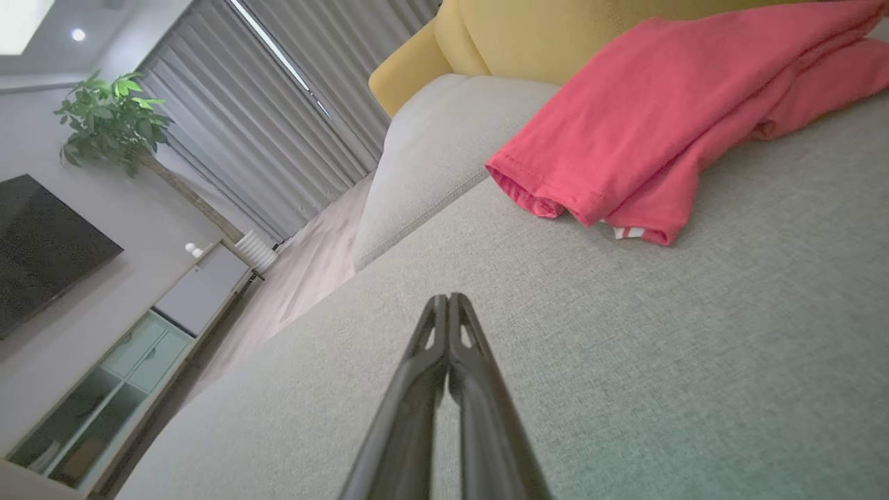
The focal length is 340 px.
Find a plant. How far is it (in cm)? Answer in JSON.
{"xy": [111, 118], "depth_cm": 244.7}
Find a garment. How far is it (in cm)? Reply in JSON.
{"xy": [660, 124], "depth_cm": 20.1}
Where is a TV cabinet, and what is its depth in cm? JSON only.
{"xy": [138, 347], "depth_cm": 188.4}
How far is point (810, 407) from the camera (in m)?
0.11
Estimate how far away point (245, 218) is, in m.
3.77
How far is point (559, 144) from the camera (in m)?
0.26
